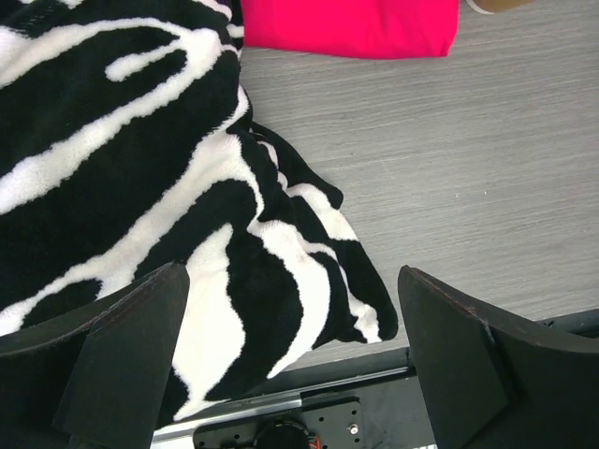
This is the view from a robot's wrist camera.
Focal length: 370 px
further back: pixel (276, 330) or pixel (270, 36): pixel (270, 36)
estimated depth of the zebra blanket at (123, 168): 20.2 centimeters
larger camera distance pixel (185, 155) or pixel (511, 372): pixel (185, 155)
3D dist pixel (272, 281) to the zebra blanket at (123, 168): 12.7 centimeters
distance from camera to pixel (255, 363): 28.8 centimeters
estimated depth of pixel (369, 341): 41.1 centimeters
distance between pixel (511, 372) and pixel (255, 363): 24.2 centimeters
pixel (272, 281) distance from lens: 27.1 centimeters
